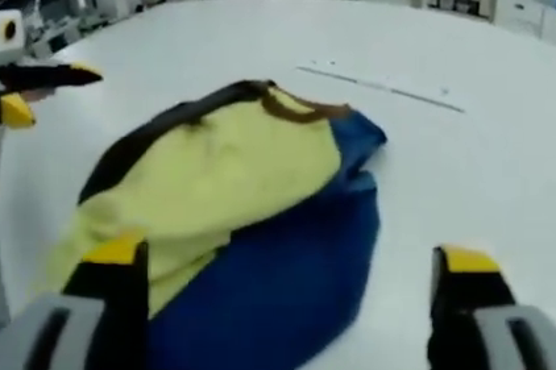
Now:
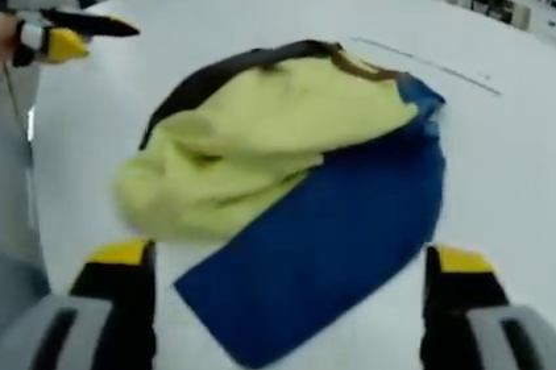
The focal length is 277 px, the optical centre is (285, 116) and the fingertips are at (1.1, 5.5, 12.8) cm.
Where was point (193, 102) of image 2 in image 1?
[113, 177]
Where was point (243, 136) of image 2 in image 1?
[149, 221]
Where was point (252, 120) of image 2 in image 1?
[163, 198]
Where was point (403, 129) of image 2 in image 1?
[325, 189]
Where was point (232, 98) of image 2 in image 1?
[149, 170]
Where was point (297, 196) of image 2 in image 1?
[206, 279]
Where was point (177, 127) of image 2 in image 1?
[90, 212]
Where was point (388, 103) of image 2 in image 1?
[317, 151]
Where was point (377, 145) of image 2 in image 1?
[296, 211]
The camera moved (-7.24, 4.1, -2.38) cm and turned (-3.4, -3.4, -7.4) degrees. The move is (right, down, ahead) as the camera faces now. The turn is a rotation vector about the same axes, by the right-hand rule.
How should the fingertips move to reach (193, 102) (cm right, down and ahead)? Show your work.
Same point in image 1: (113, 177)
Lens distortion: too large to triangulate
Estimated depth ≈ 30.5 cm
Right of the camera ≈ -10.6 cm
Down from the camera ≈ -1.6 cm
Offset = (right, down, depth) - fingertips = (-10.6, -1.6, 30.5) - (1.1, 5.5, 12.8) = (-11.7, -7.1, 17.7) cm
Between the fingers? no
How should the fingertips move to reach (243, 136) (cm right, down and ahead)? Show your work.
Same point in image 1: (149, 221)
Lens distortion: too large to triangulate
Estimated depth ≈ 22.0 cm
Right of the camera = (x - centre x) · depth / focal length = (243 - 285) · 22.0 / 277 = -3.3 cm
Down from the camera = (y - centre y) · depth / focal length = (136 - 116) · 22.0 / 277 = 1.6 cm
Offset = (right, down, depth) - fingertips = (-3.3, 1.6, 22.0) - (1.1, 5.5, 12.8) = (-4.4, -3.9, 9.2) cm
Between the fingers? no
